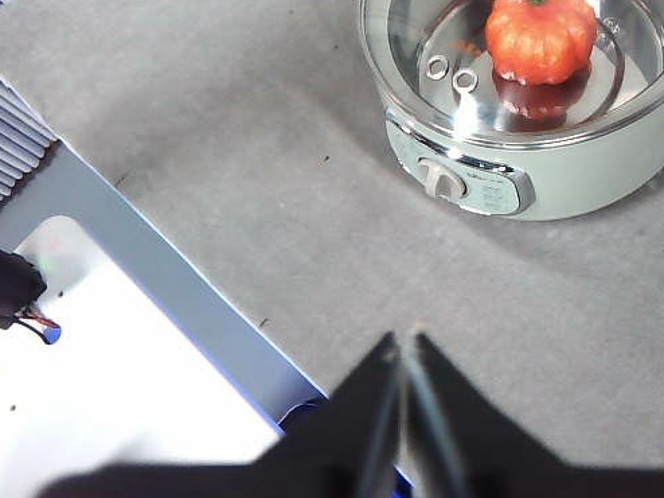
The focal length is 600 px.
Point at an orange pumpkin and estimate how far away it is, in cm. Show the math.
Location: (542, 39)
Opposite edges: (489, 48), (595, 27)
Span in the image = sqrt((595 - 489)^2 + (48 - 27)^2) = 108 px
True span ≈ 7.8 cm
Distance from the camera = focal length * true span / span in the image = 600 * 7.8 / 108 = 43.3 cm
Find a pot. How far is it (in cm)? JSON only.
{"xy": [518, 151], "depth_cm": 37.3}
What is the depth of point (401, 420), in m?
0.117
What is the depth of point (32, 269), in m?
0.566
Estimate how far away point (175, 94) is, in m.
0.619
